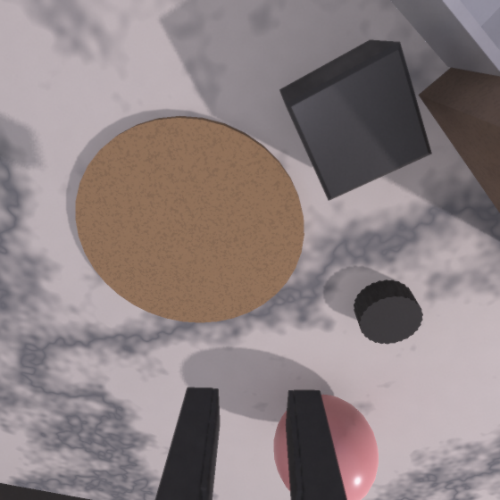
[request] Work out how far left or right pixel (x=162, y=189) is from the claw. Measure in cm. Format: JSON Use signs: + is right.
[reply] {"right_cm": -4.0}
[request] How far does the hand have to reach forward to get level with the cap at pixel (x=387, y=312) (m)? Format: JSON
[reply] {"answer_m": 0.070}
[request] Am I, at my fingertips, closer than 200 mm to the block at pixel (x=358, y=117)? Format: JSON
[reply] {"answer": true}
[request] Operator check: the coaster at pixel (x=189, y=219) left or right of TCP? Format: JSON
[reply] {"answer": "left"}
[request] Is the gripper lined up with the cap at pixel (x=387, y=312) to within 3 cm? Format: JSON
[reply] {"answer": false}
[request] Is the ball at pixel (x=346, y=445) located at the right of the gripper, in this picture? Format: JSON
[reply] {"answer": true}
